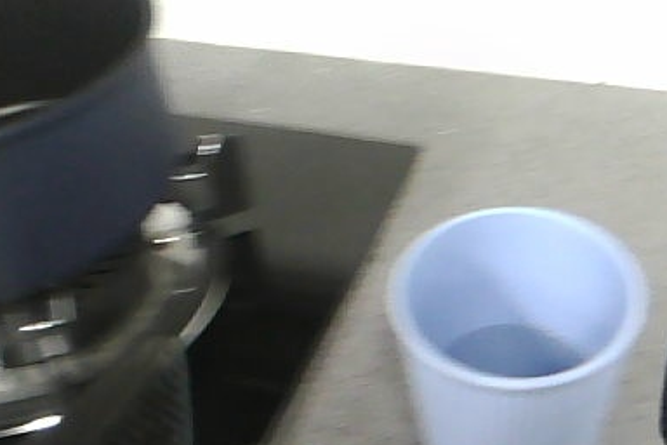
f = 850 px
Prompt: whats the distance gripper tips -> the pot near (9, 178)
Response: About 25.4 cm.

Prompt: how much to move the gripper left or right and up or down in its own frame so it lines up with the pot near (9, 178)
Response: Left 15.3 cm / down 4.7 cm.

